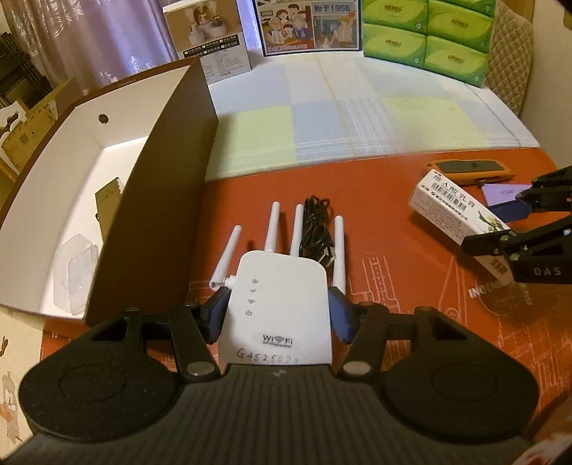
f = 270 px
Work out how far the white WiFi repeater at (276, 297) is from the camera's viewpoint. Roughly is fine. 0.14 meters
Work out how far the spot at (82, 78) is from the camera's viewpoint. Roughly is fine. 1.12 meters
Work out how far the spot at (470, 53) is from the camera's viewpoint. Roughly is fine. 0.33 meters
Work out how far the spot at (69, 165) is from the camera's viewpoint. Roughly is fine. 0.32 meters
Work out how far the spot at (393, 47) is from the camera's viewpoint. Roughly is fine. 0.41 meters
